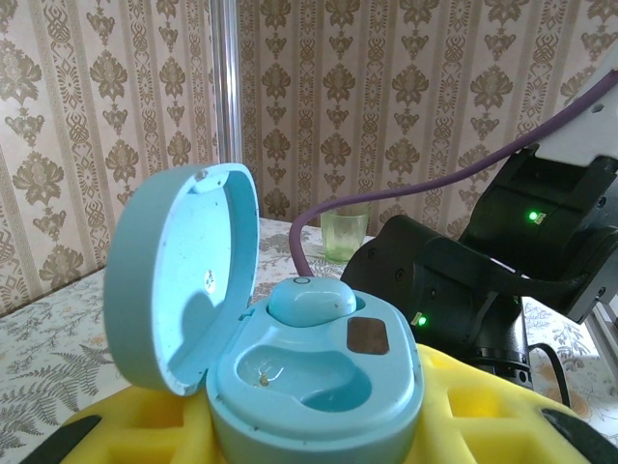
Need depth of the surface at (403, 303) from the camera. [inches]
7.0
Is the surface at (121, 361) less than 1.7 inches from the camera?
No
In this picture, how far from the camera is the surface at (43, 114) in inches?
20.0
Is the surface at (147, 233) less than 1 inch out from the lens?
No
